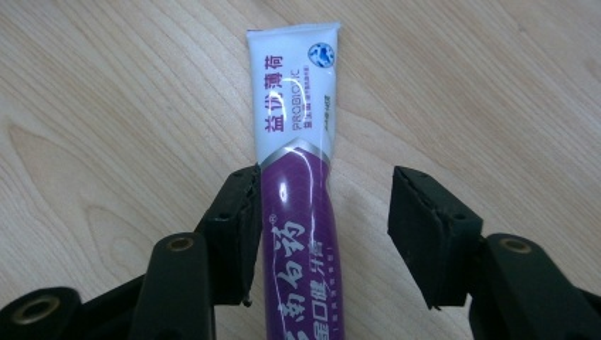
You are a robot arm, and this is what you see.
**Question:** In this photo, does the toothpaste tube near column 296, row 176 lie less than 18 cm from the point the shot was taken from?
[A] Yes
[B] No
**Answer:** [A]

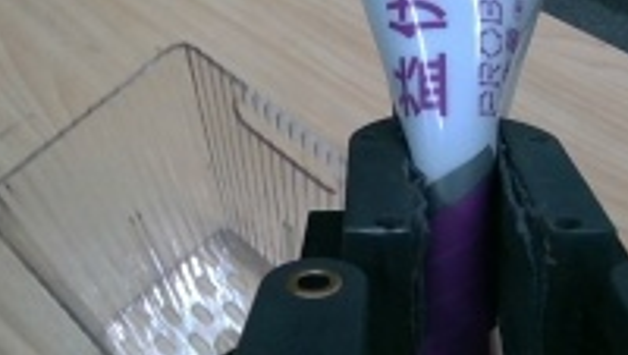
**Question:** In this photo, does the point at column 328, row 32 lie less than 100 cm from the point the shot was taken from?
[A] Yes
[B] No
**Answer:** [A]

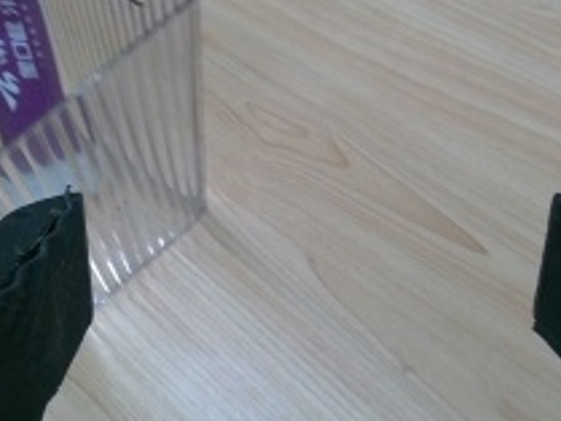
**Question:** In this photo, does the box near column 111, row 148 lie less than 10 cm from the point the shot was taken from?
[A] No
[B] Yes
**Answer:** [A]

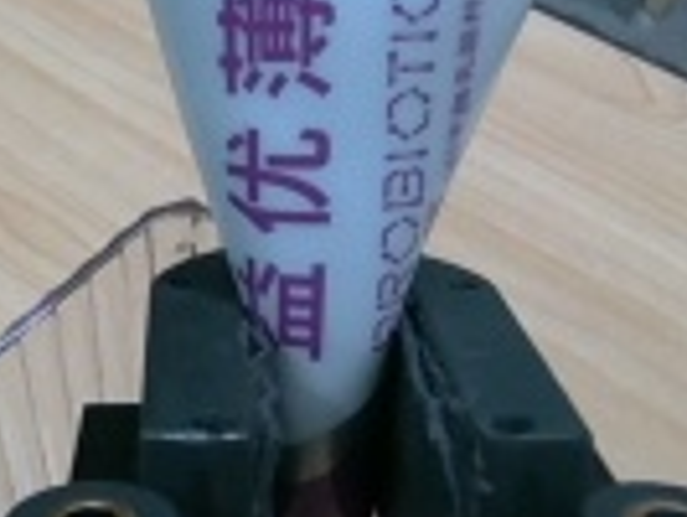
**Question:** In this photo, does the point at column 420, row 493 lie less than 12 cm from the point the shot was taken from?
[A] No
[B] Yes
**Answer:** [B]

